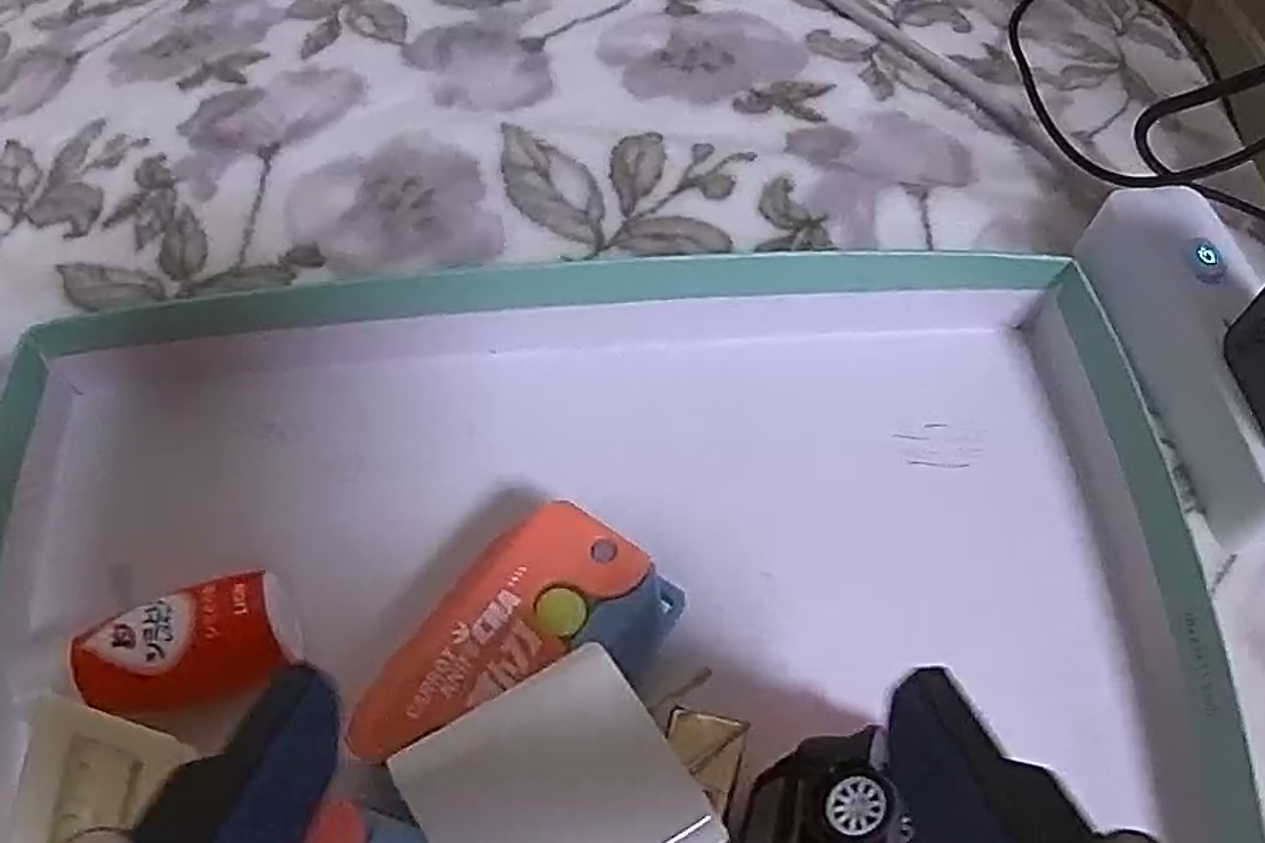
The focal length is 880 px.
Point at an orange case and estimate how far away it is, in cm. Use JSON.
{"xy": [482, 640], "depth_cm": 16.9}
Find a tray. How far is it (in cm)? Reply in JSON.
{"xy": [876, 459], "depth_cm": 21.5}
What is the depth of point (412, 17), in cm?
31.0
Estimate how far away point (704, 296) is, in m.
0.219
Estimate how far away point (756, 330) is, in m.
0.229
